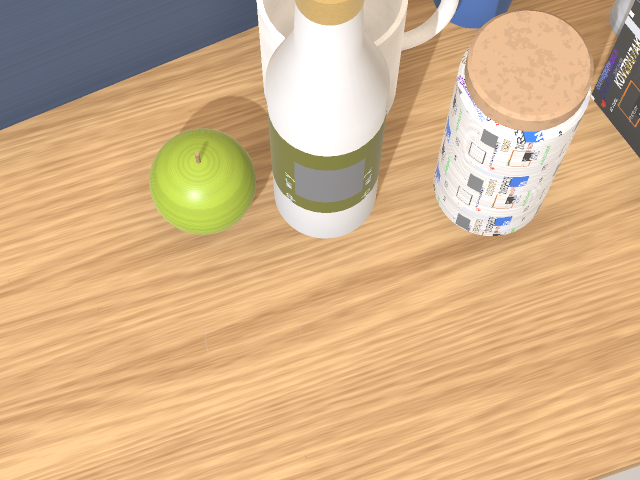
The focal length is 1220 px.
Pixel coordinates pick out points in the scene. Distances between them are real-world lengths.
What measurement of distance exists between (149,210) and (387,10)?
0.179m

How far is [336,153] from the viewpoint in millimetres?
593

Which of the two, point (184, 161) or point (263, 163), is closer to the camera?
point (184, 161)

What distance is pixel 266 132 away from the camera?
0.726 meters

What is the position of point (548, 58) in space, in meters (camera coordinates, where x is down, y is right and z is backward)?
(-0.085, 0.108, -0.572)

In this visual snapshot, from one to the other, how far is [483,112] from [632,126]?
0.553 ft

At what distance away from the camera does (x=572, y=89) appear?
1.859 feet

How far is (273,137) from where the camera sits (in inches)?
24.19

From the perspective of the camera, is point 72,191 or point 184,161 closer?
point 184,161

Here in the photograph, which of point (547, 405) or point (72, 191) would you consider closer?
point (547, 405)

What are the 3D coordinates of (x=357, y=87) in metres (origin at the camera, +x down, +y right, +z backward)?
(-0.070, 0.017, -0.556)

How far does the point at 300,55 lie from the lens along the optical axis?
542 mm

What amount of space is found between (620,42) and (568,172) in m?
0.087

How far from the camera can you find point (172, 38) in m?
0.720

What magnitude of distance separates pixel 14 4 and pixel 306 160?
17.1 cm

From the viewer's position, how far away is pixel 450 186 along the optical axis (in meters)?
0.667

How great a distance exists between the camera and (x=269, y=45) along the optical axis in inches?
25.59
